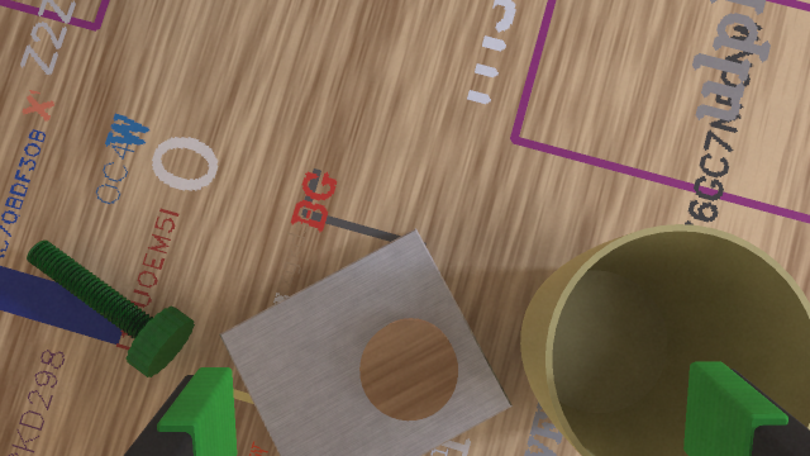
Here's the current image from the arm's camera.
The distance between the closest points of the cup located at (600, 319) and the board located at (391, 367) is 8 millimeters.
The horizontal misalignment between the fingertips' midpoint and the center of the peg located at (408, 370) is 10 millimeters.
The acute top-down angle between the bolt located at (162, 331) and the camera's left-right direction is 35 degrees.
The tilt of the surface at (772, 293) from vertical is 0 degrees.
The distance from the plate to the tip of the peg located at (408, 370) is 20 millimeters.
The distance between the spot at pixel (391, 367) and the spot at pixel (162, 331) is 64 millimeters.
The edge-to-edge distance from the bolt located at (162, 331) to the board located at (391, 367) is 9 millimeters.
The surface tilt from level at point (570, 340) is 0 degrees.
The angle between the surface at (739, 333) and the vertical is 3 degrees.
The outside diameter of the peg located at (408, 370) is 24 millimeters.
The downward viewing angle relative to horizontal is 84 degrees.
